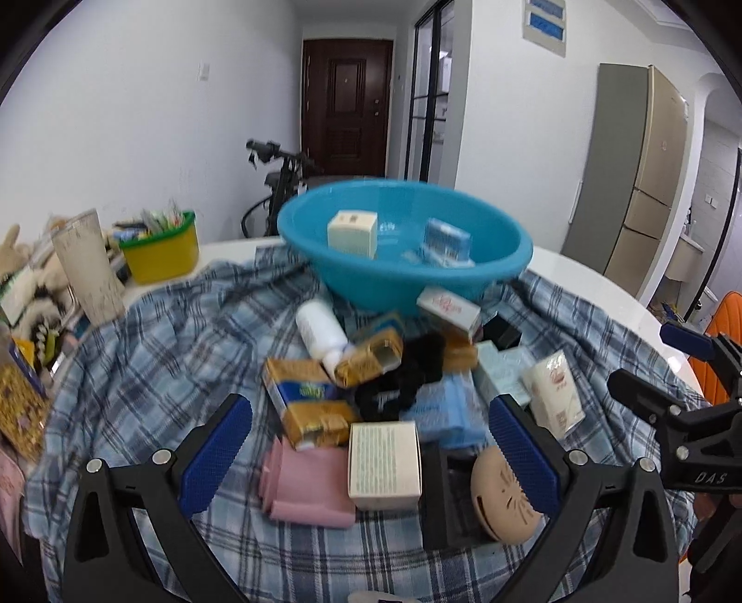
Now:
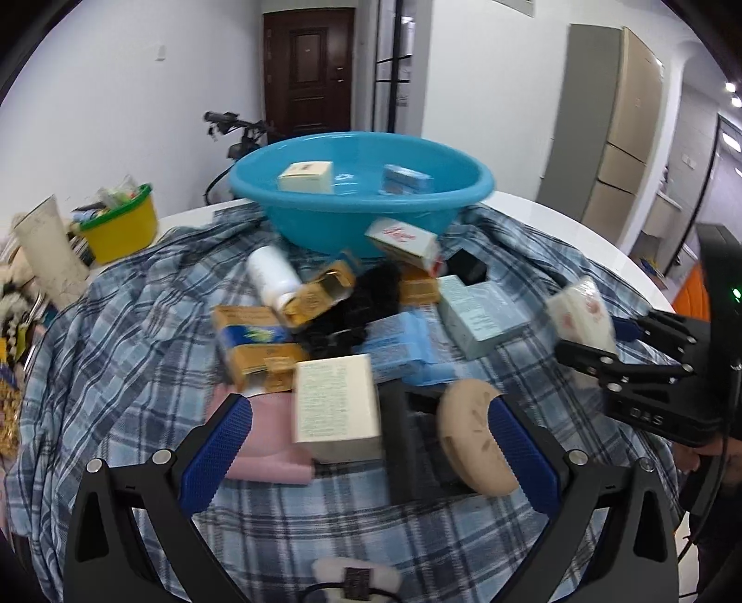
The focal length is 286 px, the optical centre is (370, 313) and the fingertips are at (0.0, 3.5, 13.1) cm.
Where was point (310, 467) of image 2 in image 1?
[353, 514]
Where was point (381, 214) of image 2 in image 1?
[431, 283]
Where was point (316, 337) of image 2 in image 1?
[365, 399]
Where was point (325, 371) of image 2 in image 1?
[376, 434]
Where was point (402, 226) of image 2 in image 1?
[450, 296]
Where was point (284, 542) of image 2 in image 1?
[321, 576]
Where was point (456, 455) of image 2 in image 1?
[484, 512]
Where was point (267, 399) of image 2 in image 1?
[319, 453]
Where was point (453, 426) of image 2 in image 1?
[483, 487]
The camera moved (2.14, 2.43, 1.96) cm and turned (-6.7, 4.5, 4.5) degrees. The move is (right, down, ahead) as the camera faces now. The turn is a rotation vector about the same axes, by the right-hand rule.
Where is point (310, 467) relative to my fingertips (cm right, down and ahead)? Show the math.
In image 1: (353, 514)
Lens distortion: too large to triangulate
Depth by eye: about 14.9 cm
Right of the camera: about -3.5 cm
Down from the camera: about 9.1 cm
From the fingertips = (right, down, depth) - fingertips = (-3.5, 9.1, 14.9) - (0.0, 3.5, 13.1) = (-3.5, 5.6, 1.8) cm
Between the fingers? no
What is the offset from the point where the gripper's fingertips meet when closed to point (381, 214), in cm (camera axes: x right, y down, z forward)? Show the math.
In image 1: (431, 283)
Lens distortion: too large to triangulate
Depth by eye: about 23.5 cm
Right of the camera: about 1.0 cm
Down from the camera: about -8.4 cm
From the fingertips = (right, down, depth) - fingertips = (1.0, -8.4, 23.5) - (0.0, 3.5, 13.1) = (1.0, -11.9, 10.4) cm
Between the fingers? no
